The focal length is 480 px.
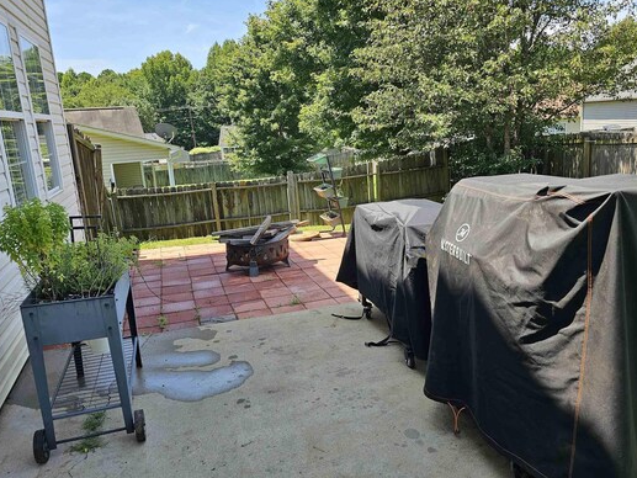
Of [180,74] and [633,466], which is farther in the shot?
[180,74]

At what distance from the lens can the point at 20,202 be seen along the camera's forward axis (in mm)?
4869

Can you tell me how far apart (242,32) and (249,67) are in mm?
3611

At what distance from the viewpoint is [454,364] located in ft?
8.95

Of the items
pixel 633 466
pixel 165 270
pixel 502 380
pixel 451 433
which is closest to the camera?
pixel 633 466

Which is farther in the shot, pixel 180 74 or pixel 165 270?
pixel 180 74

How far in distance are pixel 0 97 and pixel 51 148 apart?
201 centimetres

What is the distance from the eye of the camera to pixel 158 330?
4.90 metres

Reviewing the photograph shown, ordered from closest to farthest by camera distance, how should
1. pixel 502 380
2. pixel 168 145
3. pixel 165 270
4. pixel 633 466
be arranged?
pixel 633 466, pixel 502 380, pixel 165 270, pixel 168 145

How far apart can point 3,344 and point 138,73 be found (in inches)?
2864

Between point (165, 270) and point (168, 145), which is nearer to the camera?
point (165, 270)

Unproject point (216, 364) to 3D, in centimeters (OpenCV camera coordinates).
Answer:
(-85, 104, 405)

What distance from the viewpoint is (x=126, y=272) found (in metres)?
3.32

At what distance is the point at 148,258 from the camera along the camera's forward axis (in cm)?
827

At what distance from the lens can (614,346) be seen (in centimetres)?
180

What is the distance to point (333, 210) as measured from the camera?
1020cm

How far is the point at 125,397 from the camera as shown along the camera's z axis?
2.94 m

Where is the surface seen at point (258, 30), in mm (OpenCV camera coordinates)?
(-2299, -8004, 18703)

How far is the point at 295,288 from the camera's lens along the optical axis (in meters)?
6.03

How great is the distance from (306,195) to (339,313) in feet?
18.5

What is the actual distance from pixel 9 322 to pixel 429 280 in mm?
3294

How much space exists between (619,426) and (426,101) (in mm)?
7915

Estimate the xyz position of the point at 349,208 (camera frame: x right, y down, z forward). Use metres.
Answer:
(0.68, -0.66, 10.60)
